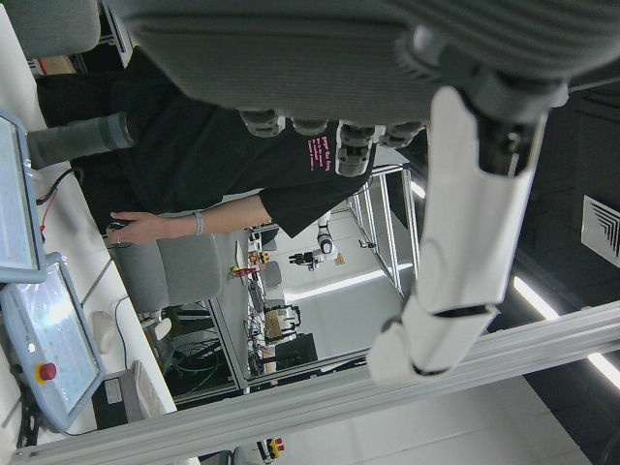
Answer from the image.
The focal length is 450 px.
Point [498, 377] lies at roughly 56.0 centimetres from the camera.
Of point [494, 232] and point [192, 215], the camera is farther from point [192, 215].
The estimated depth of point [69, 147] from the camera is 85.7 centimetres.
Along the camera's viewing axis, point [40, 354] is 68.8 centimetres out.
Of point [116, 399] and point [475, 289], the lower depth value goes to point [475, 289].
